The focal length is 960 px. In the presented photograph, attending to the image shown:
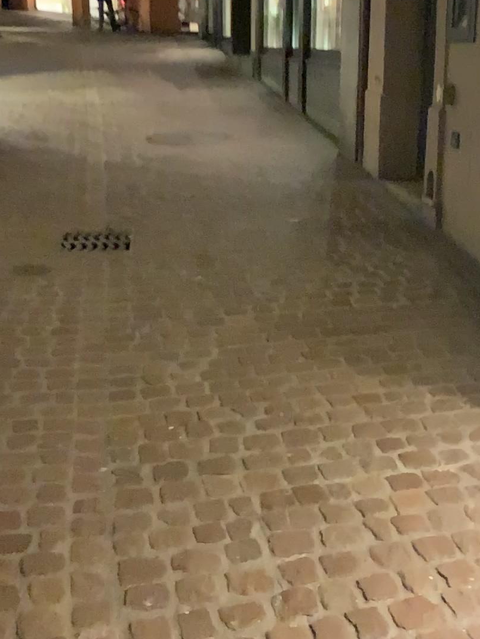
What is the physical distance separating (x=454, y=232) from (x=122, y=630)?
320cm

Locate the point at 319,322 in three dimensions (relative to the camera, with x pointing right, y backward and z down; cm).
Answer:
(31, -371, 1)

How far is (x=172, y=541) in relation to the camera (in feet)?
7.63

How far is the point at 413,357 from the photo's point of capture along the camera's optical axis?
335 centimetres

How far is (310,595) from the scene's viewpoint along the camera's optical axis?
83.0 inches

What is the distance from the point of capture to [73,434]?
9.39 feet

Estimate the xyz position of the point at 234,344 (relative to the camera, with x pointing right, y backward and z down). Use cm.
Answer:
(-2, -352, 9)

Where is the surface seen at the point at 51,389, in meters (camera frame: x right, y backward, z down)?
(-0.62, -3.16, 0.23)

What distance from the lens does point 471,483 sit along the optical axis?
2.53 meters

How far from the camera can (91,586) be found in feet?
7.09

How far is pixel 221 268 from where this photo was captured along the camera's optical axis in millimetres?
4403

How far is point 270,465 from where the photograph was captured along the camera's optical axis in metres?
2.66

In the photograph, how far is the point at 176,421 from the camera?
2.94 meters
